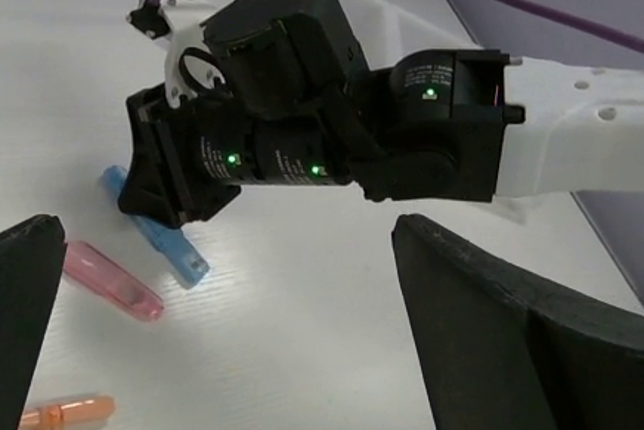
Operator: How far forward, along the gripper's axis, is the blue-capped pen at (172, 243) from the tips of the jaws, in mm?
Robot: Counting only the direction the gripper points, the blue-capped pen at (172, 243) is ahead of the jaw tips by 153 millimetres.
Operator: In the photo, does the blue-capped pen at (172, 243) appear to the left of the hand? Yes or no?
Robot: yes
